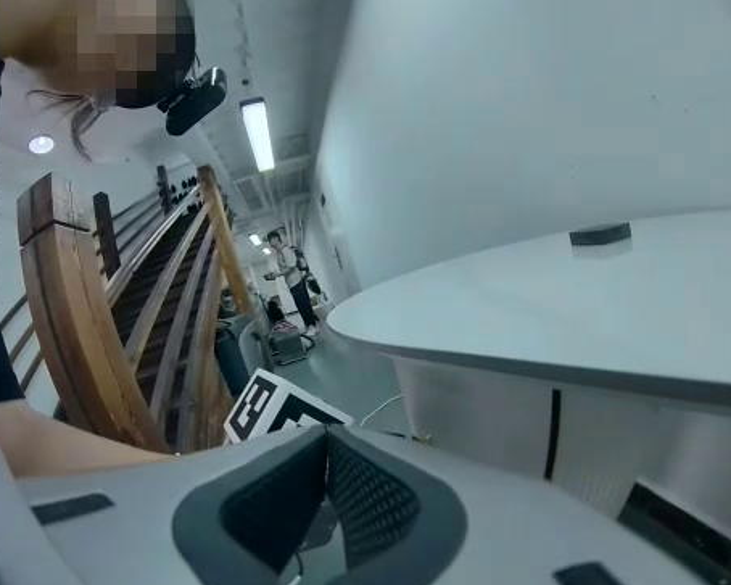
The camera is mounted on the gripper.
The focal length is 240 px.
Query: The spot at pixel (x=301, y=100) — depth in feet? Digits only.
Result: 7
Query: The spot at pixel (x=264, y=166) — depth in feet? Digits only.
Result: 8
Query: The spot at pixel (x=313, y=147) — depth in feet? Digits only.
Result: 9
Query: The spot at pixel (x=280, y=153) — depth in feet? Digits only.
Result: 9
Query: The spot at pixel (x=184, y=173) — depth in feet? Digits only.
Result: 16
